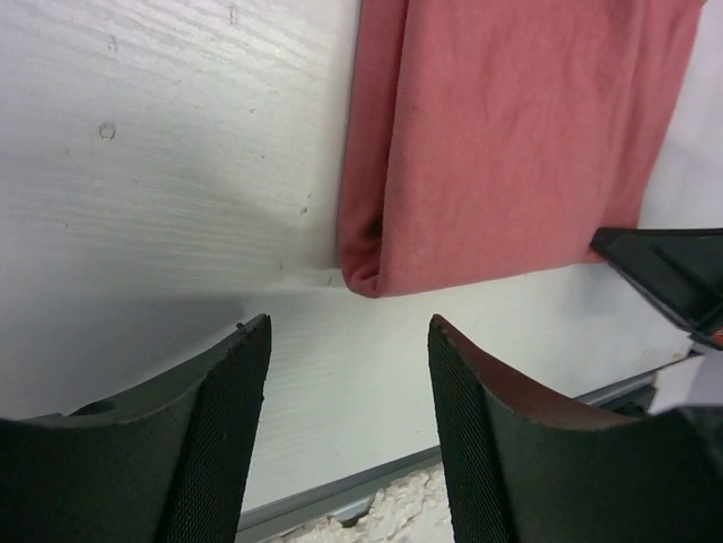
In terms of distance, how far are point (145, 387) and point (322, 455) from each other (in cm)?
13.4

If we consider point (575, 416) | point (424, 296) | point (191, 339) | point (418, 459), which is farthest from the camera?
point (418, 459)

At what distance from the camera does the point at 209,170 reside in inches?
5.16

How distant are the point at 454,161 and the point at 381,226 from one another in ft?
0.125

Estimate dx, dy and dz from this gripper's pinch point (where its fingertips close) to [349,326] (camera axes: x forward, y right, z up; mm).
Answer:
(40, 0, 3)

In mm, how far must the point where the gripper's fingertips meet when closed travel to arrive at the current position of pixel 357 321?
42

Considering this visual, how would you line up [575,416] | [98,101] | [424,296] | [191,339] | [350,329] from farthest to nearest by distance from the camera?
[424,296] > [350,329] > [191,339] > [98,101] > [575,416]

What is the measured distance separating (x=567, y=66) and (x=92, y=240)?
0.200 metres

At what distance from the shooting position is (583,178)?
0.762 ft

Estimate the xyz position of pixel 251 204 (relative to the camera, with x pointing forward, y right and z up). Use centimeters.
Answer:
(14.2, -3.8, 2.3)

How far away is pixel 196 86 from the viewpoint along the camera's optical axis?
121 mm

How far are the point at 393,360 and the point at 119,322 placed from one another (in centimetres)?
12.3

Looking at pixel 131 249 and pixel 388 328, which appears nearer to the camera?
pixel 131 249

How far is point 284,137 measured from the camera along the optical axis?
5.59 inches

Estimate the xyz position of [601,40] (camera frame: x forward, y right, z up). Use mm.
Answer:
(204, 109, 110)

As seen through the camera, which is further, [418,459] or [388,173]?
[418,459]

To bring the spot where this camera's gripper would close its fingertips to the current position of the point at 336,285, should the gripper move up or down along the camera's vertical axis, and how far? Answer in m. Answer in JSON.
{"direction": "up", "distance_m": 0.020}

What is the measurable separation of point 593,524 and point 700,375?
765 mm

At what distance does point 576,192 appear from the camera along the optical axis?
0.766ft

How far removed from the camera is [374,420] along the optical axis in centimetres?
22.0

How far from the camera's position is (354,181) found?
15.9 centimetres

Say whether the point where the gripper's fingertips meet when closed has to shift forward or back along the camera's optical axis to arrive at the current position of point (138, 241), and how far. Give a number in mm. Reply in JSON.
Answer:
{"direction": "back", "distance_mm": 23}

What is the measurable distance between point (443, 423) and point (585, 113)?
17.5 cm

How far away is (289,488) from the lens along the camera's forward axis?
0.199m

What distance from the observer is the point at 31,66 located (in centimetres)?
9.9

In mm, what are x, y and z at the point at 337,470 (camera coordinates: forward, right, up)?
(216, -16, -96)
